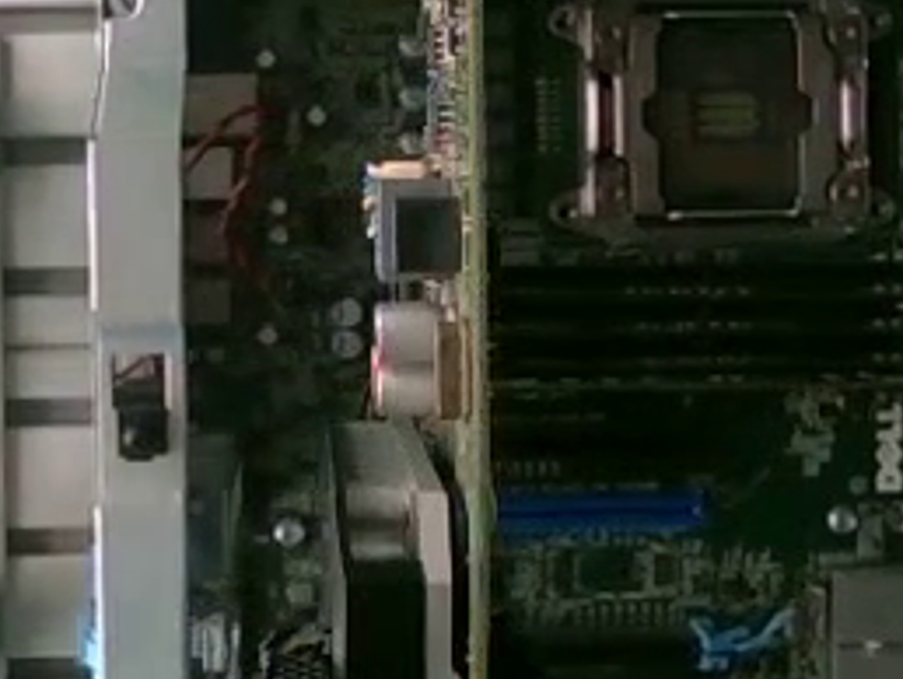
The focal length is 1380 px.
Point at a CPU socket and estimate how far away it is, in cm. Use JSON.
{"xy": [729, 106], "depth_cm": 40.4}
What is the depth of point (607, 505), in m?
0.407
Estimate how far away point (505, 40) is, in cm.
40.4
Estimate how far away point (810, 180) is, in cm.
40.4
